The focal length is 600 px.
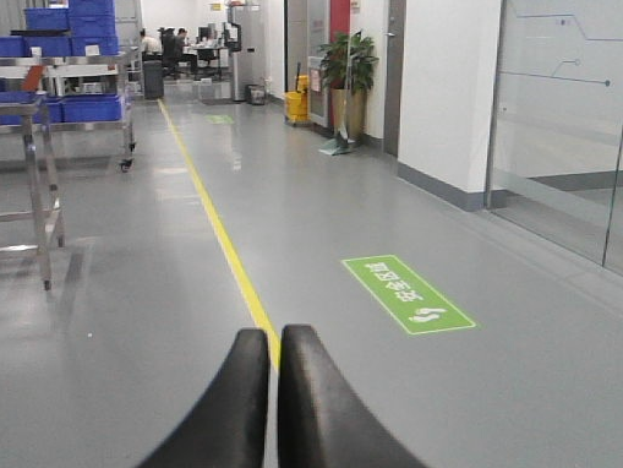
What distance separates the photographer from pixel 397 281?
8.533 feet

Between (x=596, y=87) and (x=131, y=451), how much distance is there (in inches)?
93.82

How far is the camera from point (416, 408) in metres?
1.72

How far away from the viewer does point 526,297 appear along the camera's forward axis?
2.46m

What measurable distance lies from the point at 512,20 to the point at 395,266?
150.0 cm

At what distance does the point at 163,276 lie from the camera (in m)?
2.63

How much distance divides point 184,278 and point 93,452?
1.14 metres

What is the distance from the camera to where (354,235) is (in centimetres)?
315.6

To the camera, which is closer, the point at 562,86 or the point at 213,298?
the point at 213,298

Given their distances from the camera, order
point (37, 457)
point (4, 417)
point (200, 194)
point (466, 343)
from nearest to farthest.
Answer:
point (37, 457) < point (4, 417) < point (466, 343) < point (200, 194)

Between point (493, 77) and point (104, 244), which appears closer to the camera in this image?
point (104, 244)

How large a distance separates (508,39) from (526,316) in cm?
166.1

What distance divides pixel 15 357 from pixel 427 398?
132.3 cm

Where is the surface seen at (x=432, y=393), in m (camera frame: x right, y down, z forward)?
(0.351, 0.463, 1.796)

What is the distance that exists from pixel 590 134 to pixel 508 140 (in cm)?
59.2

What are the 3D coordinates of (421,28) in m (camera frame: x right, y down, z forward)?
(0.704, -1.313, 3.880)

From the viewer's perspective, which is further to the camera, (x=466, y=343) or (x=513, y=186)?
(x=513, y=186)

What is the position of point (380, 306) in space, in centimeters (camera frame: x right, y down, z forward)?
(26.5, 28.0, 235.6)

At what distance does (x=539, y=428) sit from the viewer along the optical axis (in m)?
1.65

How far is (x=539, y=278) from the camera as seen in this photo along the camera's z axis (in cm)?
264.5

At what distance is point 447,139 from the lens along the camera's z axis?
12.167ft

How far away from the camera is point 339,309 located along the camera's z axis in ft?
7.64

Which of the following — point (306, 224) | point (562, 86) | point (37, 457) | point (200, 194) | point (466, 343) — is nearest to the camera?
point (37, 457)
